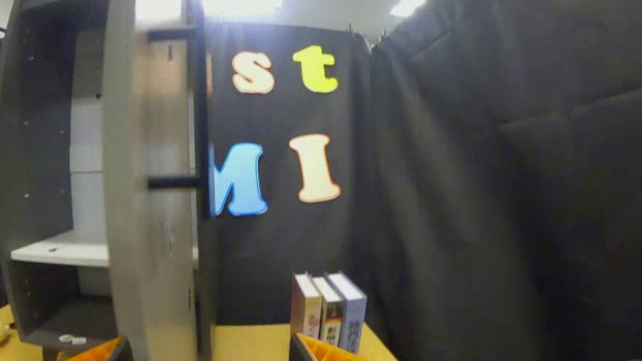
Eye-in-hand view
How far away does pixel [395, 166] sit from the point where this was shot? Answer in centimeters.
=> 132.6 cm
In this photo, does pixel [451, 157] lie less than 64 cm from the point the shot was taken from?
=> nope
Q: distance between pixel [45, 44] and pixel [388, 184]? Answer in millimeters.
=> 1251 mm
